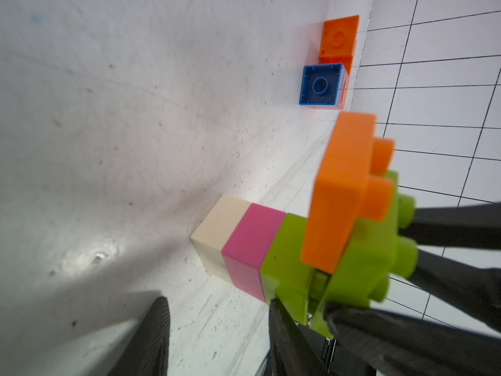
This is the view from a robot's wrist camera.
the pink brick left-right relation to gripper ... right
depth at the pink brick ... 9.2 cm
